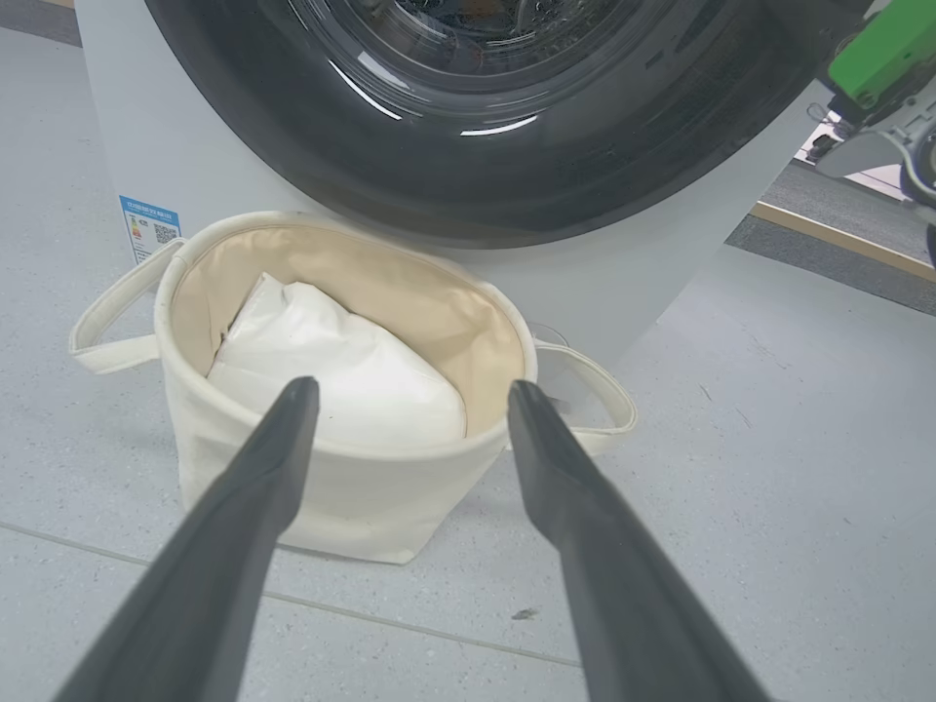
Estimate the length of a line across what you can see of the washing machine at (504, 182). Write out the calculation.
Real size ~ 63.4 cm
Edge pixels: (113, 182), (771, 182)
Size in pixels = 771 - 113 = 658 px
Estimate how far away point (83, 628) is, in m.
0.388
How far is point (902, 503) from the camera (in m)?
0.717
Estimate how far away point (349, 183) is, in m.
0.417
